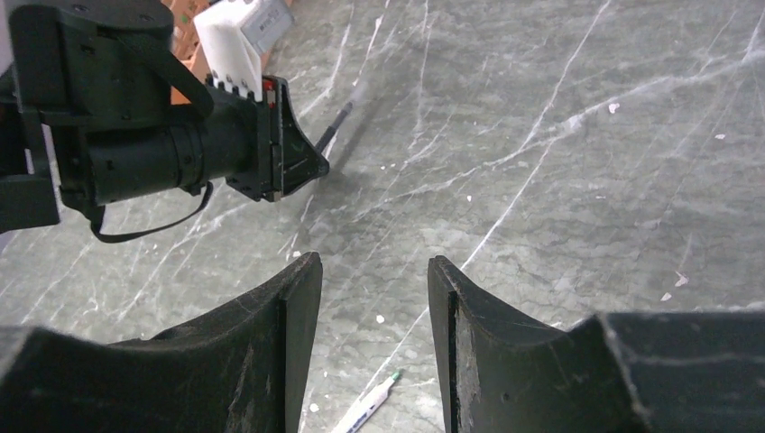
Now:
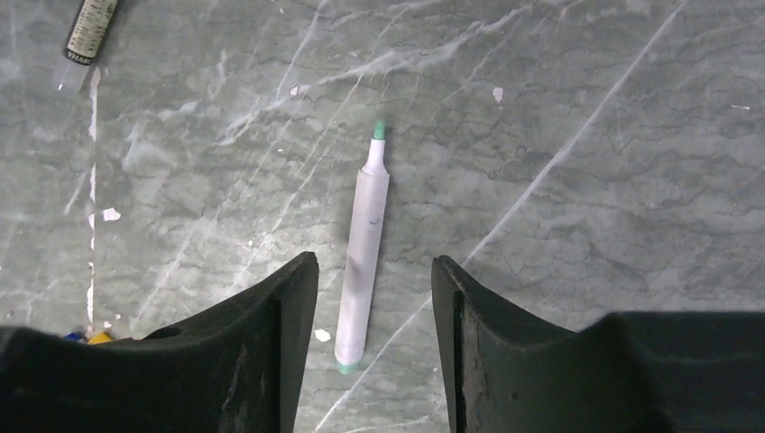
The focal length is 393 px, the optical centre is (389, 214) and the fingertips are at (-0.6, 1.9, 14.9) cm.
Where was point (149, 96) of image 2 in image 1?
[329, 203]
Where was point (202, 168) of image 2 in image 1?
[342, 232]
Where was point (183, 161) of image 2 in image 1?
[334, 229]
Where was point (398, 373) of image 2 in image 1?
[418, 345]
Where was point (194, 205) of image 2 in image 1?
[334, 248]
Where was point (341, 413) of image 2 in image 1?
[383, 374]
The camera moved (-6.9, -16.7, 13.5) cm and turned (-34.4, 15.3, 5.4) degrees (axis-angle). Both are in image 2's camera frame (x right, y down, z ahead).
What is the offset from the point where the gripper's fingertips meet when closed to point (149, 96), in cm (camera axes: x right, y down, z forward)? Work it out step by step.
In image 1: (329, 203)
Lens distortion: small
Corrected for the turn = (329, 203) rotated by (34.4, -15.3, -5.4) degrees = (165, -73)
Shift in y = -73 − 96 = -169 px
Pixels from centre = -73 − 214 = -287 px
Depth = (focal length × move down − pixels from centre × move ahead) ÷ shift = (393 × (-16.7) − (-287) × 13.5) ÷ (-169) = (-6563.1 − (-3874.5)) ÷ (-169) = -2688.6 ÷ (-169) = 15.9 cm
Right of the camera ≈ -9.8 cm
Down from the camera ≈ -4.9 cm
Offset = (right, down, depth) − fingertips = (-9.8, -4.9, 15.9) − (-0.6, 1.9, 14.9) = (-9.2, -6.8, 1.0) cm
Would the fingertips close on that exact spot? no
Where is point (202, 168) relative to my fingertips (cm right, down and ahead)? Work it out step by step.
In image 1: (342, 232)
Lens distortion: small
Corrected for the turn = (342, 232) rotated by (34.4, -15.3, -5.4) degrees = (196, -28)
Shift in y = -28 − 168 = -196 px
Pixels from centre = -28 − 214 = -242 px
Depth = (focal length × move down − pixels from centre × move ahead) ÷ shift = (393 × (-16.7) − (-242) × 13.5) ÷ (-196) = (-6563.1 − (-3267)) ÷ (-196) = -3296.1 ÷ (-196) = 16.8 cm
Right of the camera = (x − centre x) × depth ÷ focal length = (202 − 389) × 16.8 ÷ 393 = -8.0 cm
Down from the camera = (y − centre y) × depth ÷ focal length = (168 − 214) × 16.8 ÷ 393 = -2.0 cm
Offset = (right, down, depth) − fingertips = (-8.0, -2.0, 16.8) − (-0.6, 1.9, 14.9) = (-7.4, -3.9, 1.9) cm
Would the fingertips close on that exact spot? no
